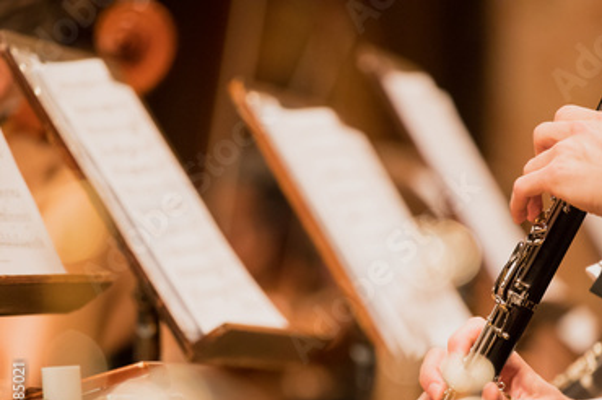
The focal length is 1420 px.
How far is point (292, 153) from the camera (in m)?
1.619
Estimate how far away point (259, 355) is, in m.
1.430
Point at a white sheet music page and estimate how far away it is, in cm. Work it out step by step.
Pixel: (157, 199)
Endpoints: (62, 62), (238, 322)
Size in pixels = √((238 - 62)² + (322 - 62)²) = 314 px
Real size ≈ 31.0 cm
Distance from the camera = focal length × real size / size in pixels = 1420 × 31.0 / 314 = 140.2 cm
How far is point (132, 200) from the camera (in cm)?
136.3
